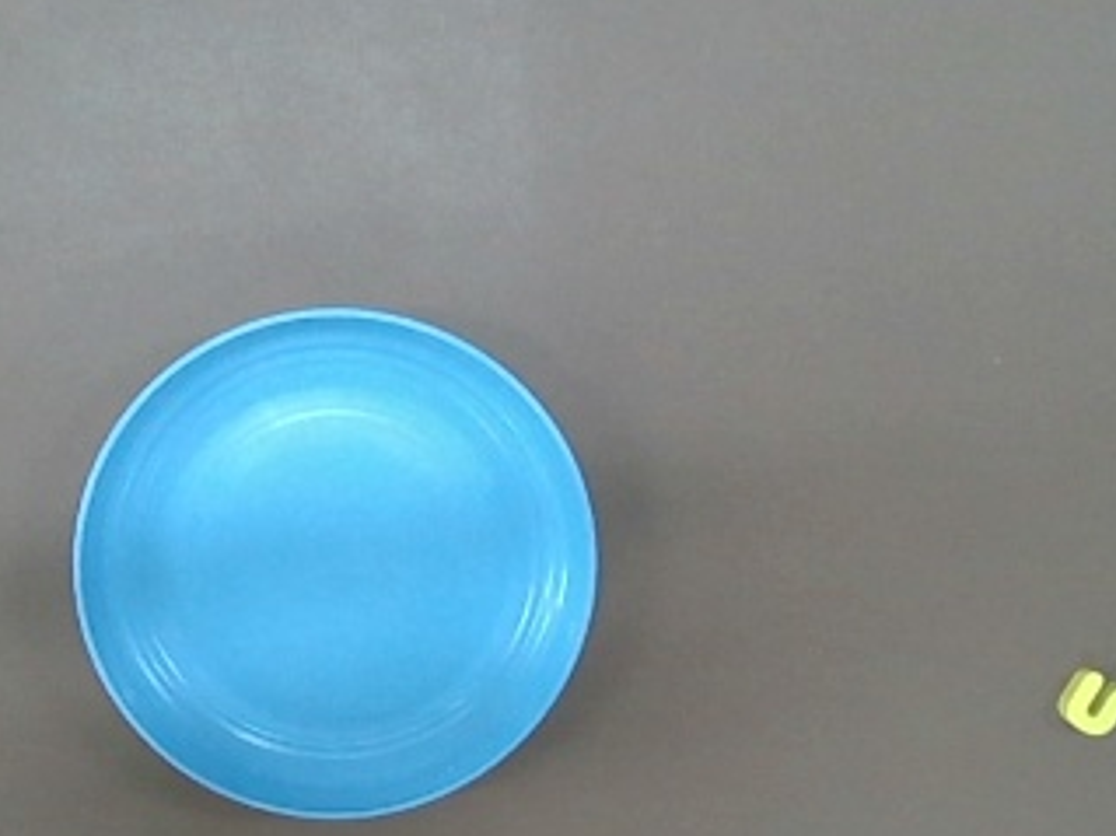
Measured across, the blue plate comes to 19.8 cm.
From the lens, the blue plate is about 53.0 cm away.
